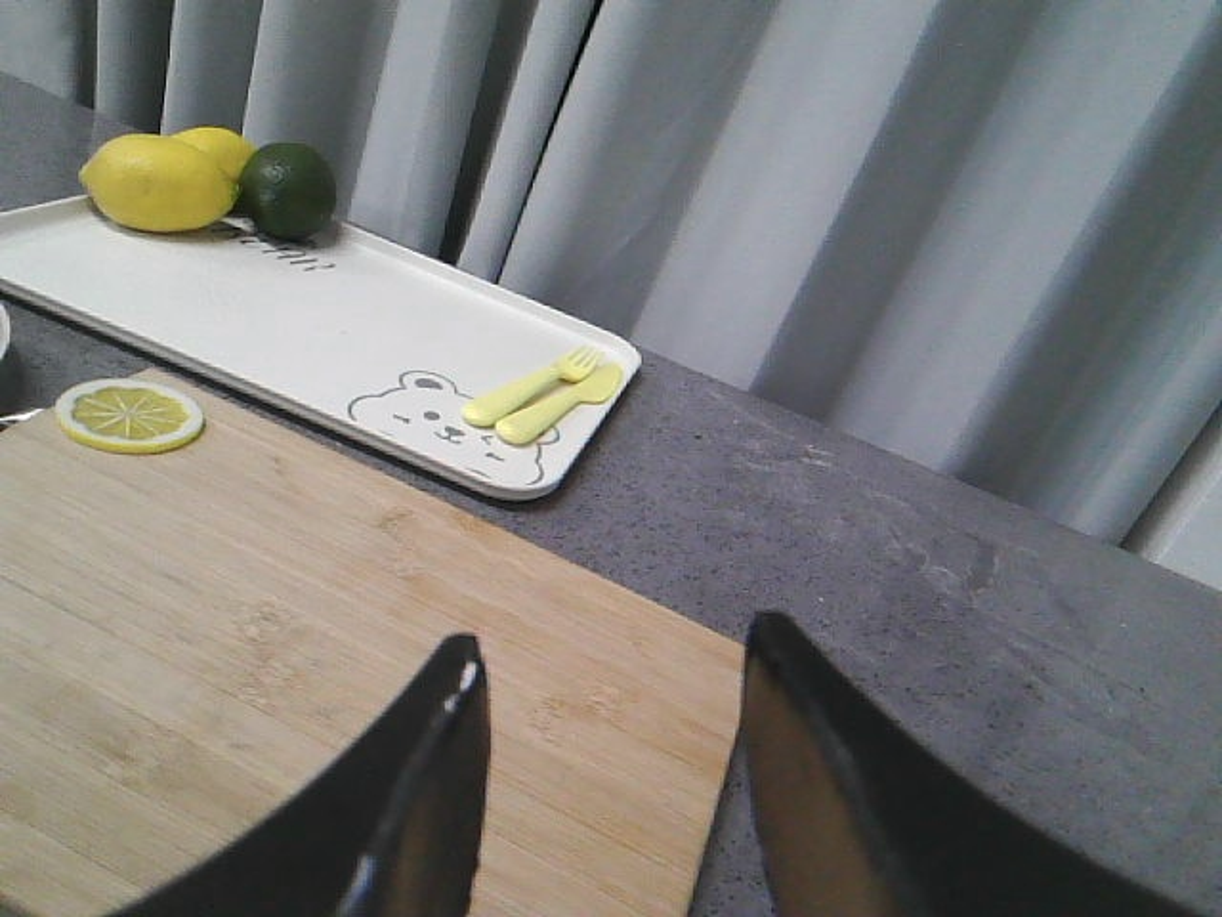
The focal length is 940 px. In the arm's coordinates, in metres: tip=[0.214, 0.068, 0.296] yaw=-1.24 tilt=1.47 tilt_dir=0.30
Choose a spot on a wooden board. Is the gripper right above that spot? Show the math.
Wooden board: at (231, 575)
Where the gripper would land: below the image
Error right in the image ≈ -0.107 m
Error up in the image ≈ 0.207 m
Image right, in the arm's axes = (cos(yaw), sin(yaw)) = (cos(-1.24), sin(-1.24)) = (0.325, -0.946)
Image up, in the arm's axes = (-sin(yaw), cos(yaw)) = (0.946, 0.325)
Move = error right * image right + error up * image up = -0.107 * (0.325, -0.946) + 0.207 * (0.946, 0.325) = (0.161, 0.168) m
Goal = tip + move = (0.214, 0.068) + (0.161, 0.168) = (0.375, 0.236) m
Distance to move = sqrt(0.161^2 + 0.168^2) = 0.233 m
Lined up (within 0.02 m)? 0.233 >= 0.02, so no
